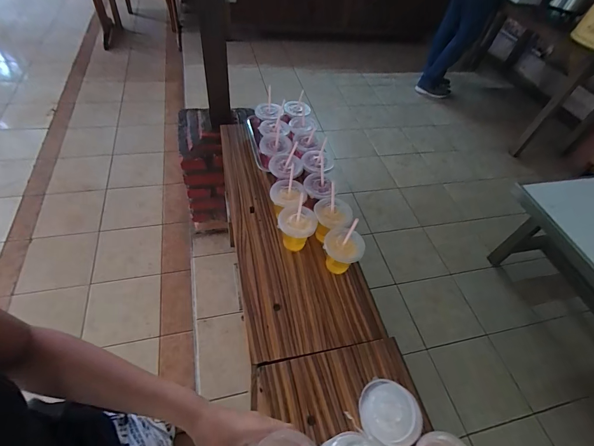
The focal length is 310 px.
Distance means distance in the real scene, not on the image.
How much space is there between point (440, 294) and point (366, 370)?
2.980 ft

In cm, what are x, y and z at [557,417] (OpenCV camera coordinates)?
(95.1, 71.1, 114.3)

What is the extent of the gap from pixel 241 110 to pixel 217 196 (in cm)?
36.6

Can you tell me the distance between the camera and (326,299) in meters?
0.719

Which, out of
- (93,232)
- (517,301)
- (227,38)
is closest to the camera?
(93,232)

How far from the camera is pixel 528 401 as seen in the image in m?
1.170

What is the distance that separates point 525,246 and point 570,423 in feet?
2.439

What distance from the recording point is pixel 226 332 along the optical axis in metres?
1.170

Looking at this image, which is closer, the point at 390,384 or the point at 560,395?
the point at 390,384

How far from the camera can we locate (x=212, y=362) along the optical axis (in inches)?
44.38

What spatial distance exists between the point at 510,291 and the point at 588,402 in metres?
0.543

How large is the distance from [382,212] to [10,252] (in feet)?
5.887

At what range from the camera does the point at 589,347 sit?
52.92 inches

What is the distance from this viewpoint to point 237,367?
1113 millimetres

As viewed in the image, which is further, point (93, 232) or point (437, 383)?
point (93, 232)

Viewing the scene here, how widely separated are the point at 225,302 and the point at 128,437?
0.802 m

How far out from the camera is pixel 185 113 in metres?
1.233

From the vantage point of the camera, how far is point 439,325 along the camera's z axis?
4.337 feet

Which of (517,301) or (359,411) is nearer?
(359,411)

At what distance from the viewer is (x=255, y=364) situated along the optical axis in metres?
0.613

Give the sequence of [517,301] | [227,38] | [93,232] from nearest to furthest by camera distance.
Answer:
[93,232] < [517,301] < [227,38]

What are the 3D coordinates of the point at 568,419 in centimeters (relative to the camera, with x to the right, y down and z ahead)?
(99.0, 71.8, 114.2)

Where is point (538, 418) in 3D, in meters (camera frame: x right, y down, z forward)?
(0.874, 0.706, 1.133)
